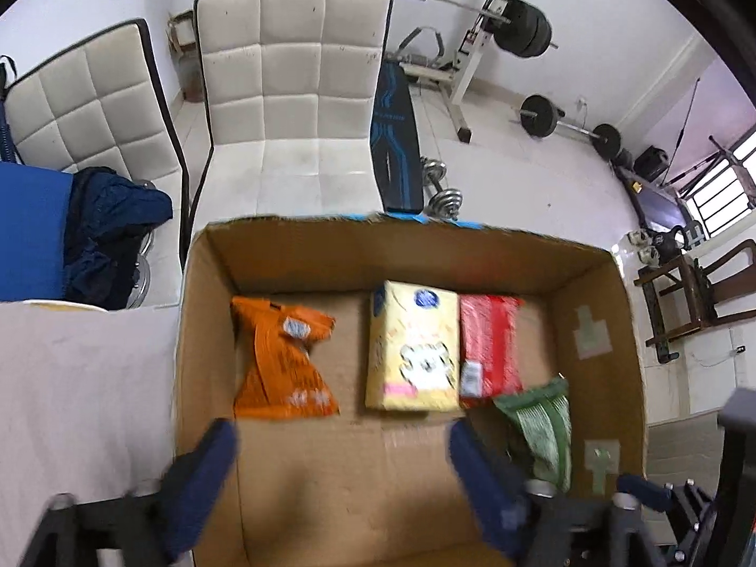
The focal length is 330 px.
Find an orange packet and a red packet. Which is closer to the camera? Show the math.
Orange packet: at (283, 384), depth ≈ 20.2 cm
Red packet: at (490, 360), depth ≈ 22.5 cm
Comparison: 20.2 < 22.5
Closer to the camera: orange packet
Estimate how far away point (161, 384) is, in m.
0.220
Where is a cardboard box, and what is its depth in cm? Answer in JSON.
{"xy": [342, 536], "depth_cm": 20.2}
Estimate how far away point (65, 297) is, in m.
0.420
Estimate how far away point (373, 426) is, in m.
0.227
